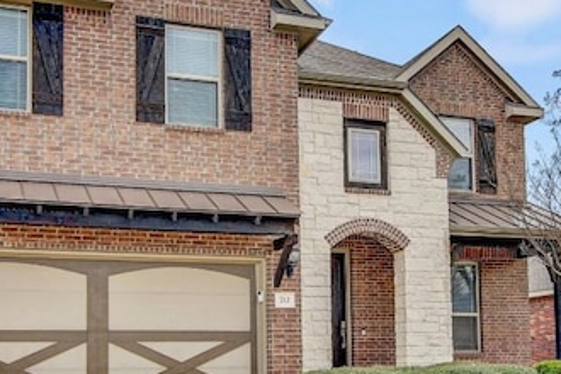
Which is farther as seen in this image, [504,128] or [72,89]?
[504,128]

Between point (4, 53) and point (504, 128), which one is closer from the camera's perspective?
point (4, 53)

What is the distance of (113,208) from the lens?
1097 cm

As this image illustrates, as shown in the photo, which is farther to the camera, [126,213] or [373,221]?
[373,221]

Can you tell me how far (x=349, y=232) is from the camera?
1364 cm

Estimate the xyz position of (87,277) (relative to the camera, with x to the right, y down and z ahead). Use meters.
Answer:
(-2.74, 1.29, 11.78)

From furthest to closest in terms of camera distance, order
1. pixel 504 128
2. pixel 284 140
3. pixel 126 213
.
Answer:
pixel 504 128
pixel 284 140
pixel 126 213

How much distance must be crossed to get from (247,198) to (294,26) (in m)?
2.88

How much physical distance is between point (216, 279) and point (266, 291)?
0.77 metres

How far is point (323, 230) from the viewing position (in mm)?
13406

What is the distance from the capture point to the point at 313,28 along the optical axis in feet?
44.0

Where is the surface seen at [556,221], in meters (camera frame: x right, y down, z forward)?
(4.90, 0.63, 15.27)

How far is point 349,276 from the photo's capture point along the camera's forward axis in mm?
15322

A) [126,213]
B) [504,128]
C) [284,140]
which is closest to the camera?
[126,213]

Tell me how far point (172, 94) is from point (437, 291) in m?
5.52

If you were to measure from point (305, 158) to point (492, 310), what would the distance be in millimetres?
5670

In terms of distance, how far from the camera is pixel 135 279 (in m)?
12.0

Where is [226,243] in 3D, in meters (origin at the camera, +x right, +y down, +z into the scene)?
(-0.80, 0.85, 12.56)

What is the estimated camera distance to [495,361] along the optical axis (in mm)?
16410

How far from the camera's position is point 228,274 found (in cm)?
1265

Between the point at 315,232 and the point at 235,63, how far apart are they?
2.90 m

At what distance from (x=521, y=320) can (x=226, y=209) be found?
7927 millimetres

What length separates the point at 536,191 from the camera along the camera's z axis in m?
15.3
